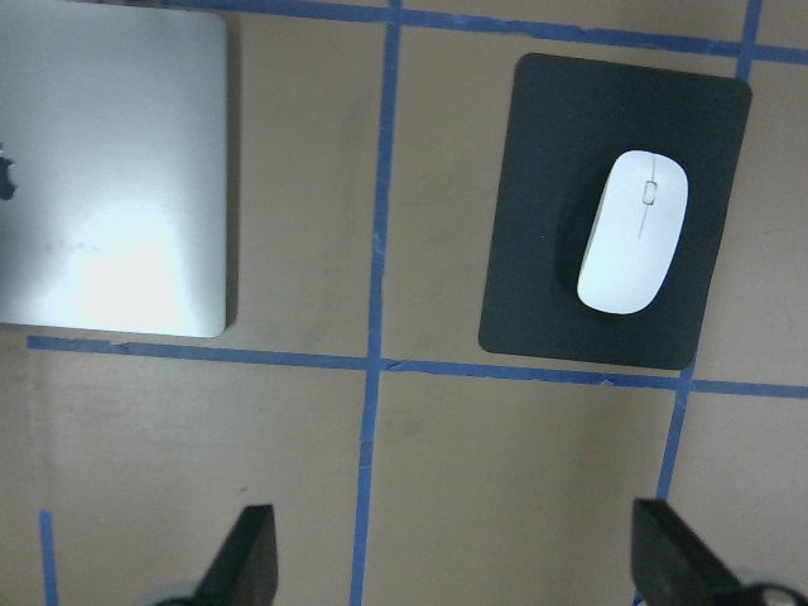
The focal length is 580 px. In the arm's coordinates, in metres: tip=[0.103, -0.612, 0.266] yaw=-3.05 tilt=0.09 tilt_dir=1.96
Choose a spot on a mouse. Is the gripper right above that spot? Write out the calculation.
Mouse: at (635, 248)
Spot straight below the gripper: (414, 318)
Offset right in the picture ≈ 0.150 m
Offset up in the picture ≈ 0.051 m
Picture right, in the arm's axes = (cos(yaw), sin(yaw)) = (cos(-3.05), sin(-3.05)) = (-0.996, -0.091)
Picture up, in the arm's axes = (-sin(yaw), cos(yaw)) = (0.091, -0.996)
Move = offset right × picture right + offset up × picture up = 0.150 × (-0.996, -0.091) + 0.051 × (0.091, -0.996) = (-0.145, -0.064) m
New position = tip + move = (0.103, -0.612) + (-0.145, -0.064) = (-0.042, -0.676) m
Length of the move = √((-0.145)² + (-0.064)²) = 0.158 m
Lined up (within 0.02 m)? 0.158 ≥ 0.02, so no
